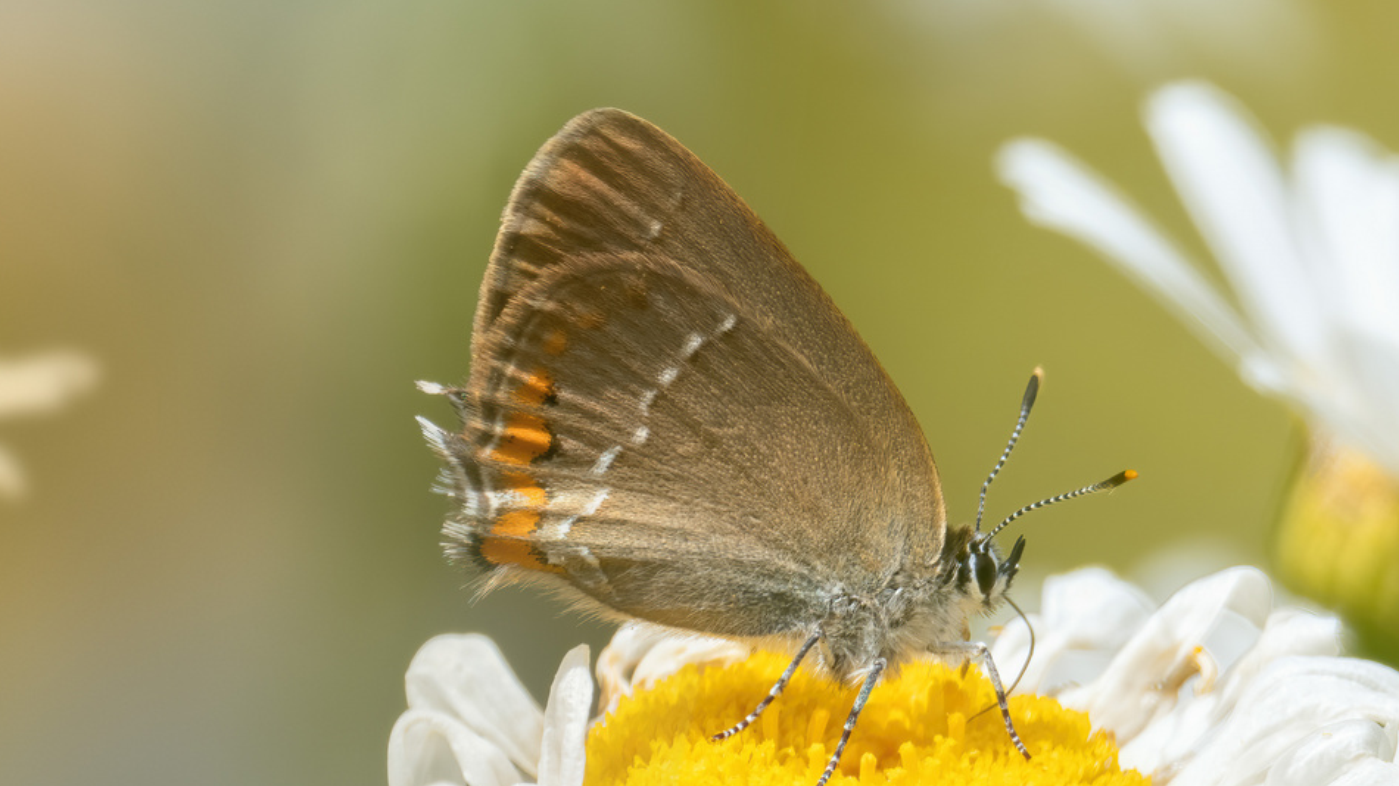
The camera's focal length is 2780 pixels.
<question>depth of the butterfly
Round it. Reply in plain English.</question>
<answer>From the viewpoint of this photo, the butterfly is 8 centimeters away.</answer>
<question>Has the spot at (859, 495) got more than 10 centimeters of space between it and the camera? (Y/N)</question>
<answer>N</answer>
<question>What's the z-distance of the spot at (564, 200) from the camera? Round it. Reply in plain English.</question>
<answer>Judging by eye, the spot at (564, 200) is 8 centimeters from the camera.</answer>
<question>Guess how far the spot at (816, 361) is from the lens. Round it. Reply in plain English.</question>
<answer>Along the camera's viewing axis, the spot at (816, 361) is 8 centimeters out.</answer>
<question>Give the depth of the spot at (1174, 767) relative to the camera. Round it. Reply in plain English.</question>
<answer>The photo places the spot at (1174, 767) at a depth of 8 centimeters.</answer>
